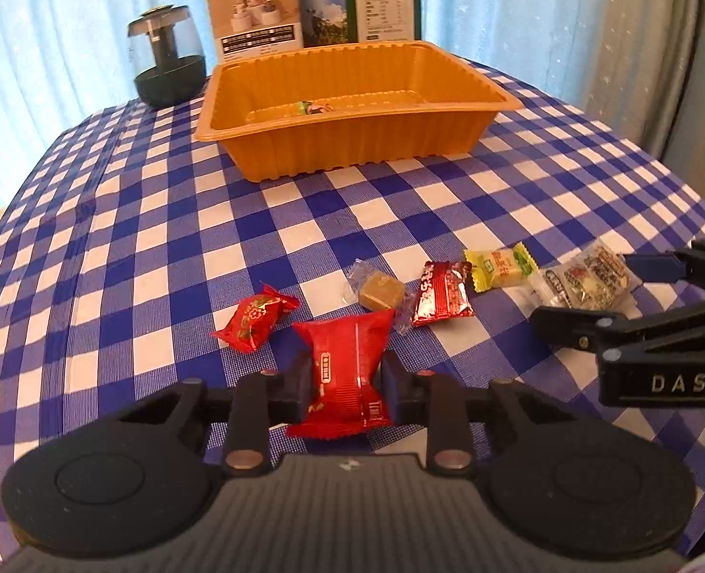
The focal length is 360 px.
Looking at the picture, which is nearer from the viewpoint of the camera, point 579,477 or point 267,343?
point 579,477

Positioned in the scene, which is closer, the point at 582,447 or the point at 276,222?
the point at 582,447

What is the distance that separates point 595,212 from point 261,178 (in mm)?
289

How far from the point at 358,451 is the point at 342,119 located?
0.217 metres

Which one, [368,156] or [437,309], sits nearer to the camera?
[437,309]

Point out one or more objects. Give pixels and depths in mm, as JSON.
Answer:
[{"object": "red snack packet", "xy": [346, 373], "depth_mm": 136}]

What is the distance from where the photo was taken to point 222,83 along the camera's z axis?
0.307 m

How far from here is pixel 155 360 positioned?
17.9 cm

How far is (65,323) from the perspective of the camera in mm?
193

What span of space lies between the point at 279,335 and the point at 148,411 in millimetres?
116

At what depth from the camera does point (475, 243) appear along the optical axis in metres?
0.232

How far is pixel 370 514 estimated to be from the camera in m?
0.048

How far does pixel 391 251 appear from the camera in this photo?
22.9cm

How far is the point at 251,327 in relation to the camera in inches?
6.77

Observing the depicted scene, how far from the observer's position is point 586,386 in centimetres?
15.8

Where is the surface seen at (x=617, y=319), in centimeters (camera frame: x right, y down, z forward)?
(10.5, 1.4, 11.2)

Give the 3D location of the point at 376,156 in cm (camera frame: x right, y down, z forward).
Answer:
(2.0, -11.1, 29.1)

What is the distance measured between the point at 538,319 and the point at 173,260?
0.233m
